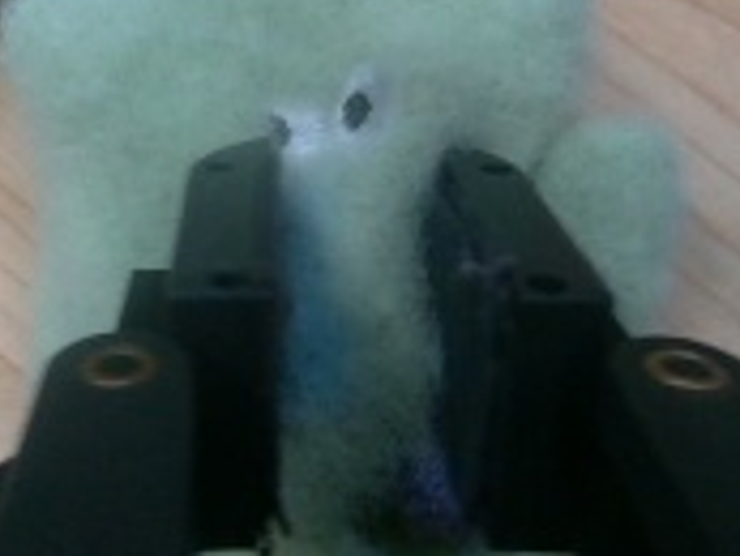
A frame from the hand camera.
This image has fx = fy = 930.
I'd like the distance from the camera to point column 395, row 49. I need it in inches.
about 3.6 in

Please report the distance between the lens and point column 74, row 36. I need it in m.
about 0.090 m

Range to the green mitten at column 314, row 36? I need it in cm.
about 9.2 cm

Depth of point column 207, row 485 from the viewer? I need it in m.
about 0.075 m

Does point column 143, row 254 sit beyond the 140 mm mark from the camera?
no

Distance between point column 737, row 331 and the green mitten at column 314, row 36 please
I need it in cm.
about 6.5 cm

